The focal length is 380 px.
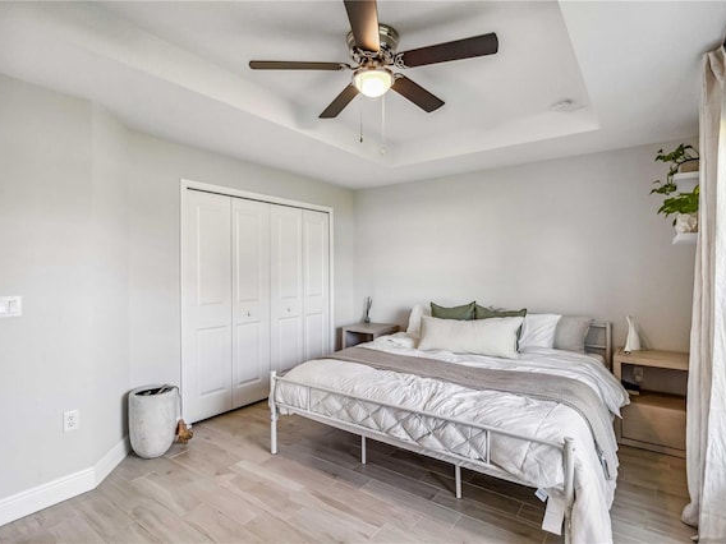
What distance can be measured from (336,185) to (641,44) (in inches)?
136

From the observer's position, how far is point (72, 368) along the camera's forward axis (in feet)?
7.83

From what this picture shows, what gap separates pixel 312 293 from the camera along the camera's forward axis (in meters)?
4.56

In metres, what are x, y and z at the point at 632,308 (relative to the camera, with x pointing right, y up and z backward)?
(2.33, -0.31, -3.23)

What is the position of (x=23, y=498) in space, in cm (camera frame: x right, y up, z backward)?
(-189, -127, -218)

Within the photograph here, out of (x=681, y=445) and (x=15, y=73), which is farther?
(x=681, y=445)

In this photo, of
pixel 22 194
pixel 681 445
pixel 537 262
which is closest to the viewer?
pixel 22 194

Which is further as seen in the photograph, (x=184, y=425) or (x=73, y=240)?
(x=184, y=425)

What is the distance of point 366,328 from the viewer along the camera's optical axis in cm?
452

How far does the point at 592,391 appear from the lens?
7.42 ft

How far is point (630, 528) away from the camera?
6.43 feet

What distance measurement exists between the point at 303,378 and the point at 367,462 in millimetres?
757

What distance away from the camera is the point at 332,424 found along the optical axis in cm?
249

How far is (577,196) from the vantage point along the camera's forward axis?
350cm

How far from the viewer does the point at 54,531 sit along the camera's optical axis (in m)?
2.05

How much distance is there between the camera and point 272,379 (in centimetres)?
277

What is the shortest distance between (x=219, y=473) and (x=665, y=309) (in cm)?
367

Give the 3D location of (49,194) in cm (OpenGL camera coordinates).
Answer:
(-185, 46, -230)

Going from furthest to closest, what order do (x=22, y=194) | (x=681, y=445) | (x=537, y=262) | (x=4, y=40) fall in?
(x=537, y=262)
(x=681, y=445)
(x=22, y=194)
(x=4, y=40)

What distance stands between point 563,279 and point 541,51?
6.98 feet

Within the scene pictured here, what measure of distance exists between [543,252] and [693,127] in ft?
4.77

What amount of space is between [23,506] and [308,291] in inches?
112
